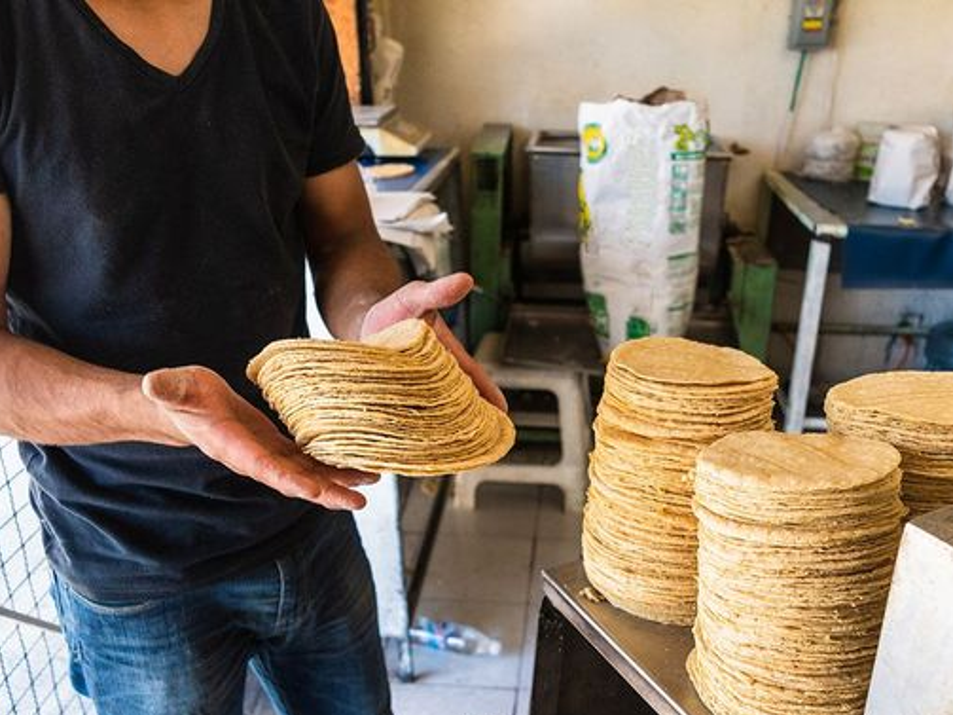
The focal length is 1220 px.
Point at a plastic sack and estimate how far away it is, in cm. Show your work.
Pixel: (641, 215)
Endpoints: (637, 336), (645, 105)
Size in the image = sqrt((645 - 637)^2 + (336 - 105)^2) = 231 px
Physical size: about 60.0 cm
Depth = focal length * physical size / size in the image = 1220 * 60.0 / 231 = 316.9 cm
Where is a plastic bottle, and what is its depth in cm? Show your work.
Pixel: (453, 638)
Endpoints: (410, 630), (503, 645)
Size in the image = sqrt((503 - 410)^2 + (645 - 630)^2) = 94 px
Physical size: about 22.9 cm
Depth = focal length * physical size / size in the image = 1220 * 22.9 / 94 = 297.2 cm
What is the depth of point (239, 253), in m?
1.804
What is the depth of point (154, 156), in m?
1.732
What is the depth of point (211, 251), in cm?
177.9
